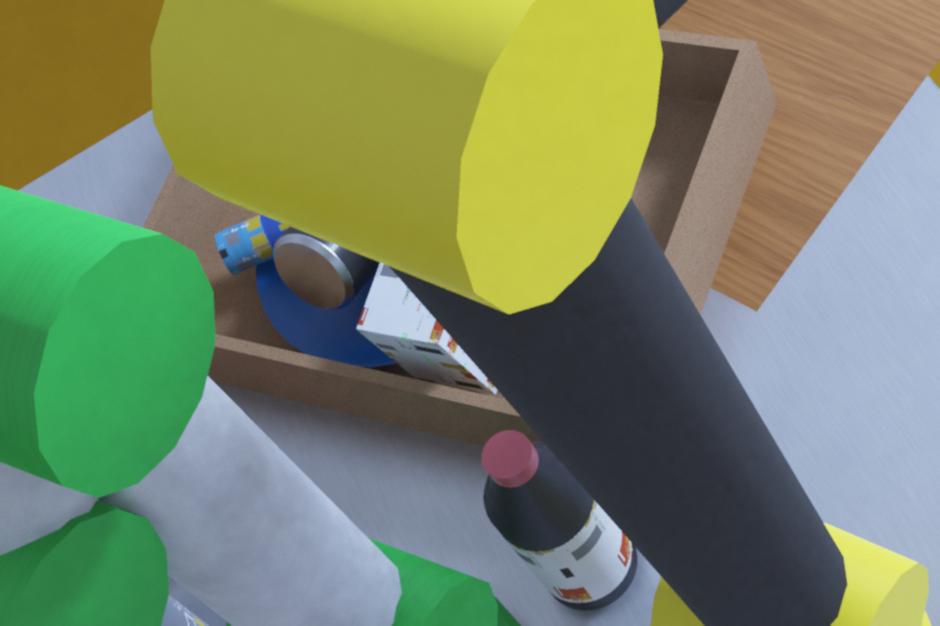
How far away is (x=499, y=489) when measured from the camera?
1106 mm

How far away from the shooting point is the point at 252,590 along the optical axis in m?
0.951

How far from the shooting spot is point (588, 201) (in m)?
0.577

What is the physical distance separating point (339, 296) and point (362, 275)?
0.072 feet

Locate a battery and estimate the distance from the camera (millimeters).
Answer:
(249, 243), 1380 millimeters

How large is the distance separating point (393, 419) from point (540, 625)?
0.610ft

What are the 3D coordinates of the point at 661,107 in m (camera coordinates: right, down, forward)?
(0.138, -0.148, 1.380)

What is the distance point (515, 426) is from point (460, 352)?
0.060 metres

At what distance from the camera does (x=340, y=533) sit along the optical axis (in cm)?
99.7

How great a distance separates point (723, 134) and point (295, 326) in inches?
13.25

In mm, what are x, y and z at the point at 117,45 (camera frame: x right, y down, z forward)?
(-495, -376, 2693)

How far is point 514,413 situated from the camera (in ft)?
3.994

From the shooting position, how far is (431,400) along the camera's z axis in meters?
1.252

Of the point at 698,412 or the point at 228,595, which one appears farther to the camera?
the point at 228,595

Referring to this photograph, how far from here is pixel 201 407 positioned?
859mm

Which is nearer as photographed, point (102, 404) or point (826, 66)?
point (102, 404)

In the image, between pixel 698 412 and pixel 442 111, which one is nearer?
pixel 442 111

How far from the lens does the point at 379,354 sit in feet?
4.390
